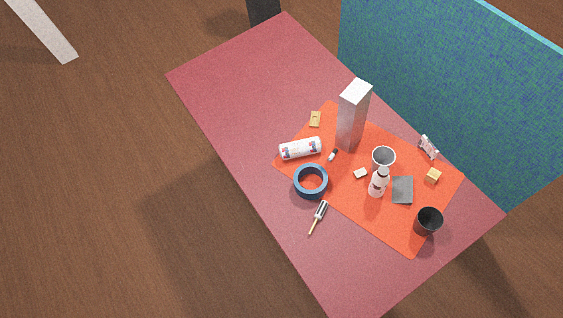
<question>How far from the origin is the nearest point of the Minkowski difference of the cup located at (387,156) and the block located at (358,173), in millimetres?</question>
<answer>17 mm</answer>
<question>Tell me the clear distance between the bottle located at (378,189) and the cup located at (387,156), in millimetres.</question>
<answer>17 mm</answer>
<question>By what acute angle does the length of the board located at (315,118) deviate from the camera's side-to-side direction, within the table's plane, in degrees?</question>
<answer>80 degrees</answer>
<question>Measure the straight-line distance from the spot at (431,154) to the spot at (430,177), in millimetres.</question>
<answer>83 mm</answer>
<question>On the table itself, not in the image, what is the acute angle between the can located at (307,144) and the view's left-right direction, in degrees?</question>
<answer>12 degrees</answer>
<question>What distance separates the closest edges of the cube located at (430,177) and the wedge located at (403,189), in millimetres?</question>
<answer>36 mm</answer>
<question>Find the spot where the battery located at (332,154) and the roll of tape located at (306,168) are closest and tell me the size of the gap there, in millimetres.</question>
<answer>44 mm</answer>
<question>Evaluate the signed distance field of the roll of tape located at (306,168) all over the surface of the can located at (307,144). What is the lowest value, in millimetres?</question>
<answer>42 mm</answer>
